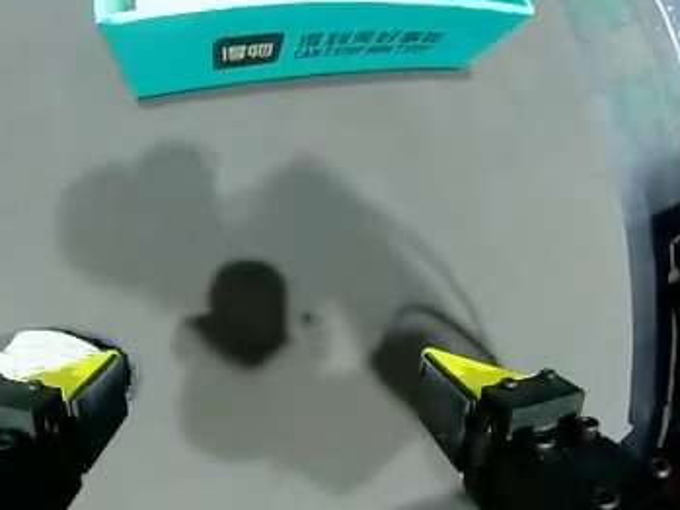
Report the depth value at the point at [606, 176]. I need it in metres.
0.523 m from the camera.
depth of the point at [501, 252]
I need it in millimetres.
Estimated at 450 mm.
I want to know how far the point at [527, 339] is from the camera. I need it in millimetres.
It's roughly 463 mm from the lens.
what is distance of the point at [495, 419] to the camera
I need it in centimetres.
The depth is 8.0 cm.
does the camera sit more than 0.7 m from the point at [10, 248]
no
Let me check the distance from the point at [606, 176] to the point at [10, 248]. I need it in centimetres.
Just about 75.5 cm.
